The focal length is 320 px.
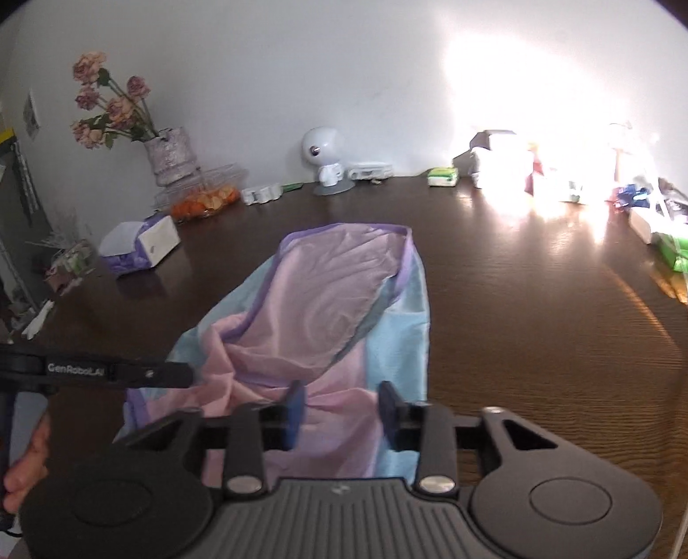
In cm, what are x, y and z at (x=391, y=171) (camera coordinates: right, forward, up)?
(9.1, 60.8, 20.9)

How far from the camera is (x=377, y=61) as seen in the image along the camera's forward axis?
1.675ft

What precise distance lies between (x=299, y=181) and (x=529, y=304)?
1.990 ft

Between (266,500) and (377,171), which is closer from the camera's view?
(266,500)

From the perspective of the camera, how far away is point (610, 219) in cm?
33.4

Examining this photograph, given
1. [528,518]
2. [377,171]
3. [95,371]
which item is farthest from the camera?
[377,171]

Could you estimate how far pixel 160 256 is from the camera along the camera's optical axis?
522mm

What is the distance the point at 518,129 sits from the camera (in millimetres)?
467

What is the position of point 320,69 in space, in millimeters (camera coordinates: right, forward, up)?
(-45, 562, 423)

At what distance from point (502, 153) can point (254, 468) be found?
53.3 centimetres

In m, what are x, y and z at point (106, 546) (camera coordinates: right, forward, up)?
(-0.037, 0.027, -0.040)

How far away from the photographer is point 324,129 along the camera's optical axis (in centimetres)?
55.5

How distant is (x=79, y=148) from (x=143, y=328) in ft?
4.981

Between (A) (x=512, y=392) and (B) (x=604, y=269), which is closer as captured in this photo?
(A) (x=512, y=392)

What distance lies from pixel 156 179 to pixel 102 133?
0.228m

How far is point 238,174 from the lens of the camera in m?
0.721

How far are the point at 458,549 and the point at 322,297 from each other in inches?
10.79

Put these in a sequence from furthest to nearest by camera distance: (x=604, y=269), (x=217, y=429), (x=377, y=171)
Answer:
(x=377, y=171), (x=604, y=269), (x=217, y=429)

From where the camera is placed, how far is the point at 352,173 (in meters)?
0.620

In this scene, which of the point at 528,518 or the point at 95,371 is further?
the point at 95,371

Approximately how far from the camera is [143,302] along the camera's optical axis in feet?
1.311

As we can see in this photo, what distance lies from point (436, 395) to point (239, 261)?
0.322 m

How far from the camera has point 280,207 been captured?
0.595 m
